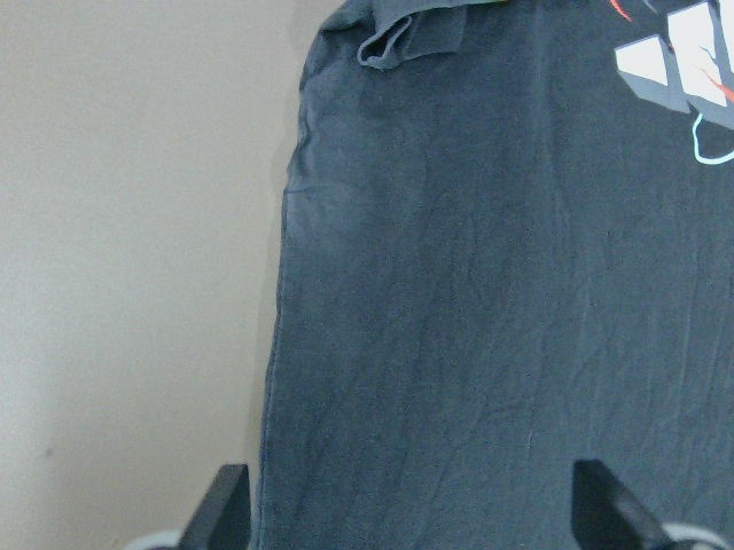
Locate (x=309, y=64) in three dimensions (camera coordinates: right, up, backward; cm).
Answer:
(-3.2, 10.8, -27.3)

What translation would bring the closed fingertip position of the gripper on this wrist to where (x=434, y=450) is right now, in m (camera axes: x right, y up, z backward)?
(0.020, -0.032, -0.110)

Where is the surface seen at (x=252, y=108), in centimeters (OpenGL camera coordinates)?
(-5.9, 8.3, -26.4)

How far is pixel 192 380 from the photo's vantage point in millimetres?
242

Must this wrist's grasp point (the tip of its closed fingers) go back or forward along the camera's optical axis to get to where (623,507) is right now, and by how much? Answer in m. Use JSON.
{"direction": "back", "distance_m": 0.041}

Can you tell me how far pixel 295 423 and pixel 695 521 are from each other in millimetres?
241

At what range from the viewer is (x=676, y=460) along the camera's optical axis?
1.009ft

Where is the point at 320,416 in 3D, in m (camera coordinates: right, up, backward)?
(-0.025, -0.070, -0.259)

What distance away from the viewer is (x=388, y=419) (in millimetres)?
267

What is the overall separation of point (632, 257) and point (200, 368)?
254 millimetres

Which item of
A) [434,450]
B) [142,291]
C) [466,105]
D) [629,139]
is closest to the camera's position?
[142,291]

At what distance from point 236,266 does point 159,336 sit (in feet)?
0.154

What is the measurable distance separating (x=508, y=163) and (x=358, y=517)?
20.6cm

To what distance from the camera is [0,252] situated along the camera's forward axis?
0.225 metres

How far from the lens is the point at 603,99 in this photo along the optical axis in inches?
13.02

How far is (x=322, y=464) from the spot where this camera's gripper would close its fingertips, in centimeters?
10.8

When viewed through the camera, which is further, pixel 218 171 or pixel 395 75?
pixel 395 75

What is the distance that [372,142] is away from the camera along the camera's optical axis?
0.281 meters

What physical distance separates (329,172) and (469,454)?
163 mm

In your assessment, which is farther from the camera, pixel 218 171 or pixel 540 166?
pixel 540 166

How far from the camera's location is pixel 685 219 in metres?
0.336

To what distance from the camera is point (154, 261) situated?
24.3cm

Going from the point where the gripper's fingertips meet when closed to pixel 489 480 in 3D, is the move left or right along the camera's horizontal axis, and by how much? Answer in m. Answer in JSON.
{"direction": "right", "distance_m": 0.049}

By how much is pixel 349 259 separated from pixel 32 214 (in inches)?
5.65

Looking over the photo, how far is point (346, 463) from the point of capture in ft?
0.851

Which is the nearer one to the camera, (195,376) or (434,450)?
(195,376)

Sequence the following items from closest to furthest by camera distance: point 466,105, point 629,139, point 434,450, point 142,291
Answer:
1. point 142,291
2. point 434,450
3. point 466,105
4. point 629,139
